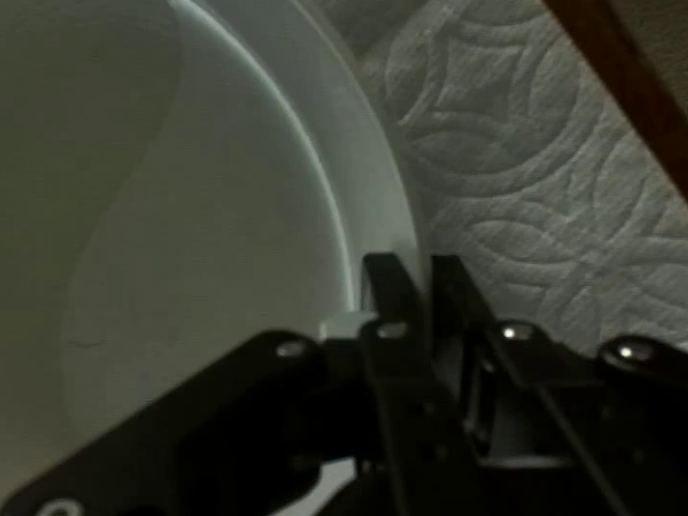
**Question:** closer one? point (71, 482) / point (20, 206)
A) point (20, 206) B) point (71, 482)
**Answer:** B) point (71, 482)

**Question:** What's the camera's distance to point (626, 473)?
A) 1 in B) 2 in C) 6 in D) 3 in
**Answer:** D) 3 in

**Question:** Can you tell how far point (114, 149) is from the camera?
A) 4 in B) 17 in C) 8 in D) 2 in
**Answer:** C) 8 in

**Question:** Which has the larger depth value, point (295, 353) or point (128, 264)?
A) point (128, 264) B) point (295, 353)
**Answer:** A) point (128, 264)

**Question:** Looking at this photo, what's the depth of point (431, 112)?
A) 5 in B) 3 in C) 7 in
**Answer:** C) 7 in

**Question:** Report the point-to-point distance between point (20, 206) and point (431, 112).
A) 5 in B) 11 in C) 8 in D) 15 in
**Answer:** A) 5 in

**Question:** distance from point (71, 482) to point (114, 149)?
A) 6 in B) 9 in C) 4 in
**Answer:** A) 6 in

